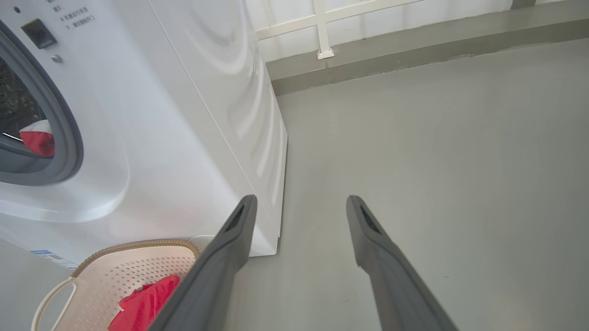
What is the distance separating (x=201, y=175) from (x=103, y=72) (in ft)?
0.467

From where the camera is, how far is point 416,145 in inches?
23.52

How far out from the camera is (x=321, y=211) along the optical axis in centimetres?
52.7

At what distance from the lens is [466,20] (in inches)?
36.29

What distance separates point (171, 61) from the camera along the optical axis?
219mm

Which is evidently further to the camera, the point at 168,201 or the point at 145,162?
the point at 168,201

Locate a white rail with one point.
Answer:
(368, 8)

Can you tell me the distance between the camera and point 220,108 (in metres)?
0.303

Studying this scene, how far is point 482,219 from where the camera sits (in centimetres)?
42.1

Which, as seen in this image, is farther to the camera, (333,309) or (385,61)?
(385,61)

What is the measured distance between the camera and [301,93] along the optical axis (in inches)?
38.29

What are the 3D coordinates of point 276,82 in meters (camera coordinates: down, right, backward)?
(-0.355, -0.075, -0.960)

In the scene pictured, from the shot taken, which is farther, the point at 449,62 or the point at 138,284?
the point at 449,62

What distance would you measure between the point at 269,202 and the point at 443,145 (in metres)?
0.466

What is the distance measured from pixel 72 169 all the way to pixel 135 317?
10.37 inches

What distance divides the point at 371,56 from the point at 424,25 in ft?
1.125

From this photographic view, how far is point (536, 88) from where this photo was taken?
63.0cm

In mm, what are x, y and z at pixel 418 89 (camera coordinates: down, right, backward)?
(-268, 430, -779)
